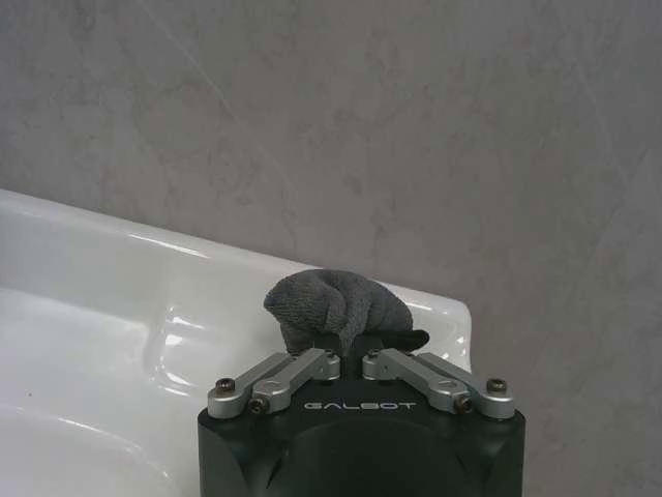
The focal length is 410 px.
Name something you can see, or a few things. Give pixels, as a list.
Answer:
- dark towel (336, 305)

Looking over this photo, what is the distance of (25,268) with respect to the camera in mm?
291

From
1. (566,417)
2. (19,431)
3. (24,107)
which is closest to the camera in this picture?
(19,431)

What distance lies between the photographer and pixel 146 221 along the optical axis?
11.80 inches

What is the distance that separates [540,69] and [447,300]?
166mm

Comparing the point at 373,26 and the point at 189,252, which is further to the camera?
the point at 189,252

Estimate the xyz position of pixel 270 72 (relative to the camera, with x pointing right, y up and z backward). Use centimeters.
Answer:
(-3.5, 11.4, -25.5)

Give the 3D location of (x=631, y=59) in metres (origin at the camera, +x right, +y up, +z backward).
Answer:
(0.186, 0.117, -0.243)

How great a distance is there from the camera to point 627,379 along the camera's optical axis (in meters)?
0.337

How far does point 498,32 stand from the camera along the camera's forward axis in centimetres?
24.1

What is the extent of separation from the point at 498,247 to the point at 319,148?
5.89 inches

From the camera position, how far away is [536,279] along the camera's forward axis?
12.05 inches

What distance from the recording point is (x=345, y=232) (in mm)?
296

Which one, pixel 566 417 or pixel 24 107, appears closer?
pixel 24 107

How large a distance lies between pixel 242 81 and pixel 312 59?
47 mm

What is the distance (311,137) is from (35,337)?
22.9 centimetres

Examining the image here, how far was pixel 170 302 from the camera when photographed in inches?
11.35

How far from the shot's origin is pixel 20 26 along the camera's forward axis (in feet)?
0.827
